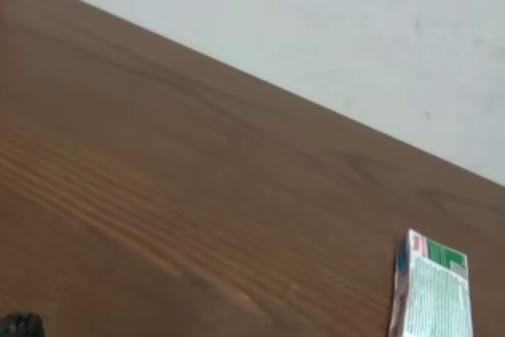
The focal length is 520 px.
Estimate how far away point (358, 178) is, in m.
0.516
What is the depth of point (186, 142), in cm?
47.0
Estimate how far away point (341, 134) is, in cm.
58.4
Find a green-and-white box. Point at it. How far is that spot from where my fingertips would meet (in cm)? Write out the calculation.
Where the fingertips would meet: pixel (276, 336), depth ≈ 9.5 cm
Green-and-white box: pixel (432, 325), depth ≈ 32.4 cm
Ahead = object depth - fingertip depth = 32.4 - 9.5 = 22.9 cm
Right of the fingertips ≈ 9.5 cm
Down from the fingertips ≈ 7.4 cm
Straight-line distance = √(ahead² + right² + down²) = √(22.9² + 9.5² + 7.4²) = 25.9 cm
